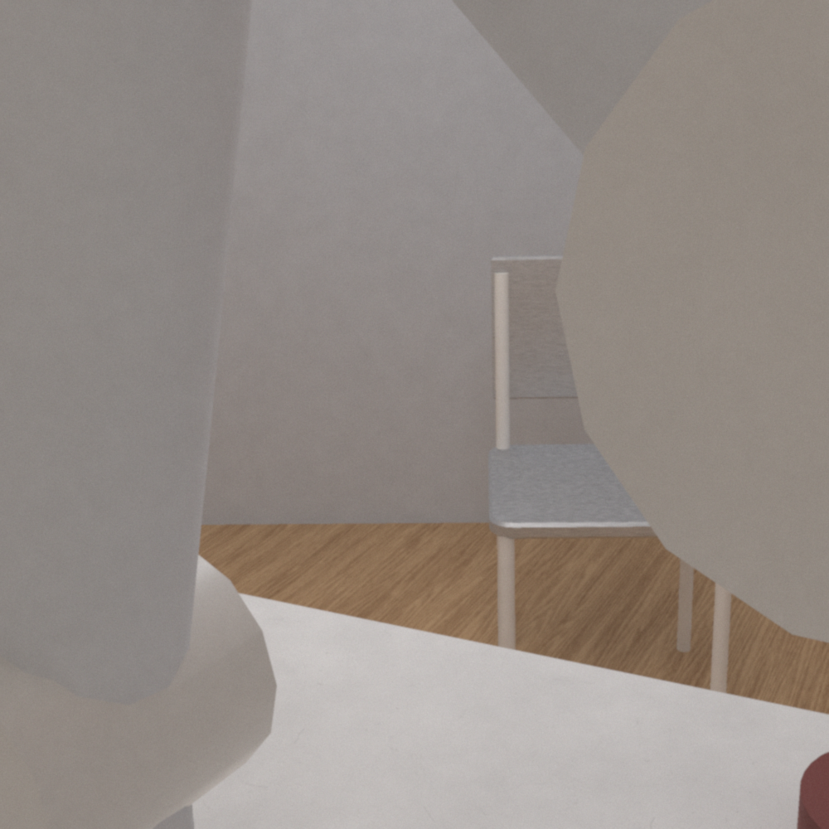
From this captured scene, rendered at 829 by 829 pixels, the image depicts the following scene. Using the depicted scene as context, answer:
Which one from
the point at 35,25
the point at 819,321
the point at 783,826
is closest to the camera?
the point at 819,321

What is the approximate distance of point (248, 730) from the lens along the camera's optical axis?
1.620 feet

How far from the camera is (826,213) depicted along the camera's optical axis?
0.584 feet

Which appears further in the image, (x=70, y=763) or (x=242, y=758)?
(x=242, y=758)

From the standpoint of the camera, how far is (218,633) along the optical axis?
48.2cm

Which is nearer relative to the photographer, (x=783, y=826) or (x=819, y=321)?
(x=819, y=321)

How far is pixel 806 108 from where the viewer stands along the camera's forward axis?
17.6cm

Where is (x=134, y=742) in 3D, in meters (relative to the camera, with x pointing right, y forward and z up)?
(-0.099, 0.440, -0.116)

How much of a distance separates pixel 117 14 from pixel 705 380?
0.702 ft

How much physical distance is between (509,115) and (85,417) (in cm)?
273.8

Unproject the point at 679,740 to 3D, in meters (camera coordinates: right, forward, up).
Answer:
(0.156, 0.734, -0.193)

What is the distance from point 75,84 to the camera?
13.47 inches

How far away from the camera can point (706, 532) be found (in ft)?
0.664

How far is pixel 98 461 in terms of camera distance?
0.392 meters

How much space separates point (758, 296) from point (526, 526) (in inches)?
77.95

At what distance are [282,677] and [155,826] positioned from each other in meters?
0.348

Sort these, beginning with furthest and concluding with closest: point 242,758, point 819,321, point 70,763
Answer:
1. point 242,758
2. point 70,763
3. point 819,321

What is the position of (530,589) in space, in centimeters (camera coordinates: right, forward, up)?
(27.5, 294.0, -41.5)

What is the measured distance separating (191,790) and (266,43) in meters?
2.727

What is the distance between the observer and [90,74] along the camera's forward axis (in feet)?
1.119

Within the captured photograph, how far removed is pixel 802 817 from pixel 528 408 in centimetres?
264.5

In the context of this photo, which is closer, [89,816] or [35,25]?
[35,25]

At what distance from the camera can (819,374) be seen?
185 mm
